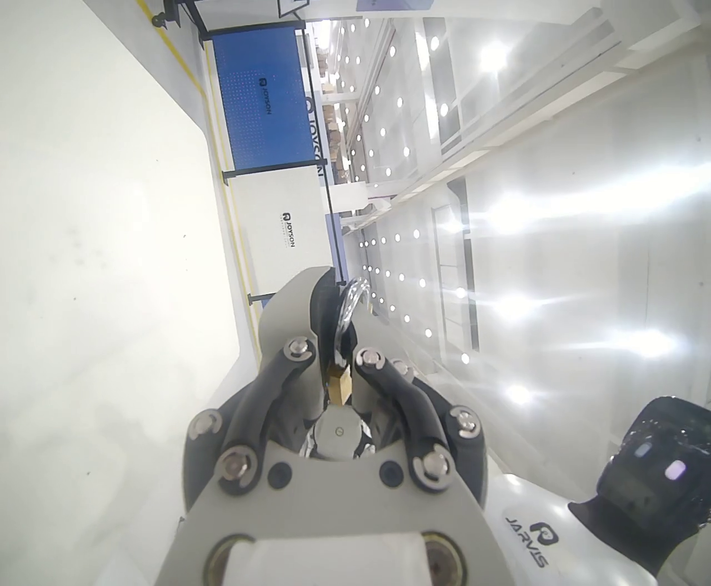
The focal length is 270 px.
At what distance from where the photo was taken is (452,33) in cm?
360.5

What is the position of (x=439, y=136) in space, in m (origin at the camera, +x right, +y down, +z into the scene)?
(1.657, -2.760, 4.596)

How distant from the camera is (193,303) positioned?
0.504 meters

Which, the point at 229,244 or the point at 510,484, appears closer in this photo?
the point at 510,484

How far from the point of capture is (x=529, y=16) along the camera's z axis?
2.179 meters

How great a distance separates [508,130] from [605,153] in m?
1.101

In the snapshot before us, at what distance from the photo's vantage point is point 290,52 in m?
2.691

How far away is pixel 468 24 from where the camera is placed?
10.951 feet

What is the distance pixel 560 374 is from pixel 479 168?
10.466 feet

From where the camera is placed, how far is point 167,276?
1.367ft

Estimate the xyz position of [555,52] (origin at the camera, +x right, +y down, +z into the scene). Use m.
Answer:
(2.163, -2.481, 2.456)

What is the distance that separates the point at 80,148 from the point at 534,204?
4174 millimetres

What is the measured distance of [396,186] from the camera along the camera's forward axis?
617.5 centimetres

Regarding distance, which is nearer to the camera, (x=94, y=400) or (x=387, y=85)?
(x=94, y=400)

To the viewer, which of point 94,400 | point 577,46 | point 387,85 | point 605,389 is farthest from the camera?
point 387,85

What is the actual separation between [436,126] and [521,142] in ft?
5.980

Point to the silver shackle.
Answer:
[352,302]

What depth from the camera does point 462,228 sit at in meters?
4.652
